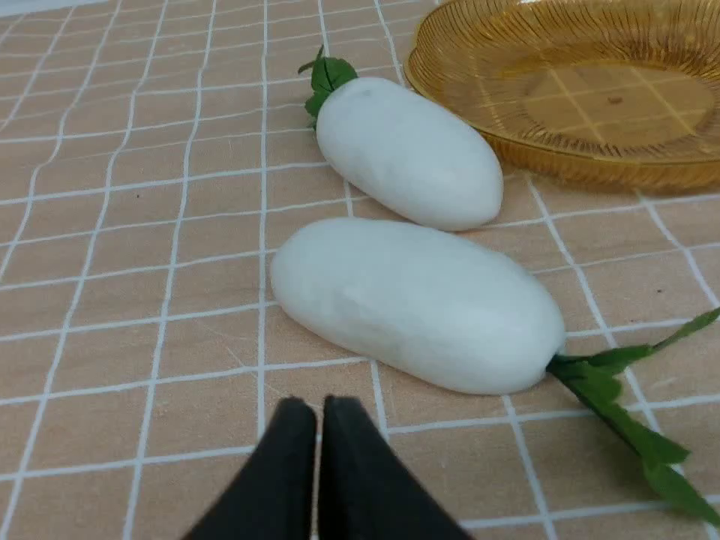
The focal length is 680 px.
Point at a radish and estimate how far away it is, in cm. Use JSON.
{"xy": [398, 145], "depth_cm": 33.3}
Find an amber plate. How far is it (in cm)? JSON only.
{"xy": [615, 92], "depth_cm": 41.1}
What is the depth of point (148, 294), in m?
0.34
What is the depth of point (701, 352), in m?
0.27
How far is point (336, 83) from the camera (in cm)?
40.3
